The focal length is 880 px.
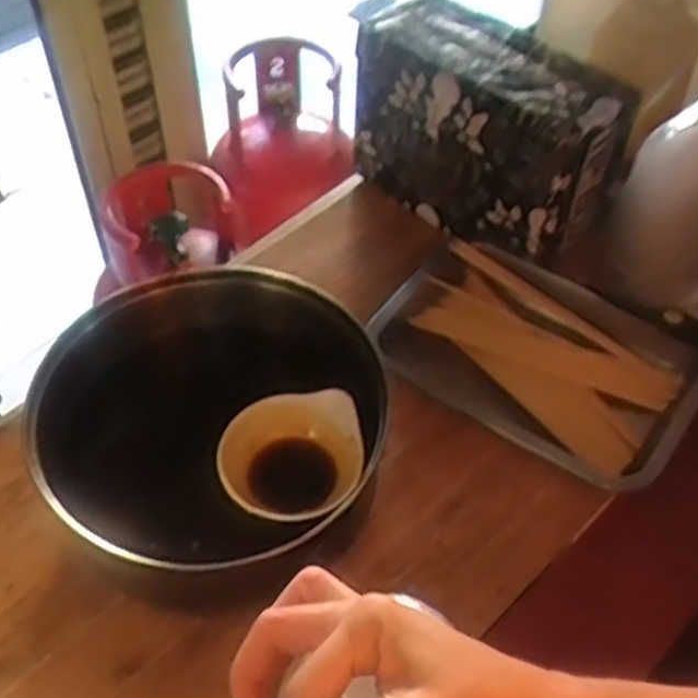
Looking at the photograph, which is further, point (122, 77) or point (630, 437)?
point (122, 77)

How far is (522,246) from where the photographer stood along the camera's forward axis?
794mm

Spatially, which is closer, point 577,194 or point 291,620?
point 291,620

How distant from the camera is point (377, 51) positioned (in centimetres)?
78.8

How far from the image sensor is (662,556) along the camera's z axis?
769 millimetres

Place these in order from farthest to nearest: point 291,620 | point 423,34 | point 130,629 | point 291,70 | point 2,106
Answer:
point 2,106, point 291,70, point 423,34, point 130,629, point 291,620

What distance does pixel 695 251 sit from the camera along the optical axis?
757 mm

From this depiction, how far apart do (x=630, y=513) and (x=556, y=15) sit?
0.55 metres

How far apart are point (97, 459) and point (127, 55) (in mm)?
1030

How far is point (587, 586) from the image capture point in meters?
0.78

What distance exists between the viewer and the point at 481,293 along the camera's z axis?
0.81 meters

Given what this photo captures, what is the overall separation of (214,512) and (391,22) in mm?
453

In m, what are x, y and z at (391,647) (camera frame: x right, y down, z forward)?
(0.017, 0.116, 0.339)

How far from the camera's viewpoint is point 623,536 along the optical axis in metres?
0.77

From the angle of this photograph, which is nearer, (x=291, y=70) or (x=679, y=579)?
(x=679, y=579)

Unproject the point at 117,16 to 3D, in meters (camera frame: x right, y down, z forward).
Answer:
(-0.363, -0.520, 1.371)

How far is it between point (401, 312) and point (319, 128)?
3.102 feet

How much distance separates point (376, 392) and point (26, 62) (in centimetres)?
203.0

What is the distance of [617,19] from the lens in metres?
0.88

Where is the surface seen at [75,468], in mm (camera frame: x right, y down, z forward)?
(-184, 80, 582)

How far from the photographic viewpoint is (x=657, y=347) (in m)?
0.75

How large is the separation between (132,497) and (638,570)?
1.477 feet

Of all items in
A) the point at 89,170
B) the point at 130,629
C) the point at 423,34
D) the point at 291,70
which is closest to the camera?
the point at 130,629
